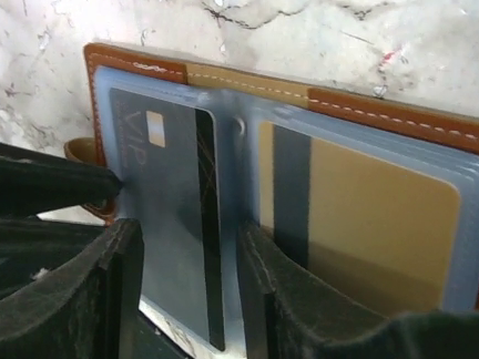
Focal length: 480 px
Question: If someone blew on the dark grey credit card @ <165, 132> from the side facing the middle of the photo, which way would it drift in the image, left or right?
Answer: left

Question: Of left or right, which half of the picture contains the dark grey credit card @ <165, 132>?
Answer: left

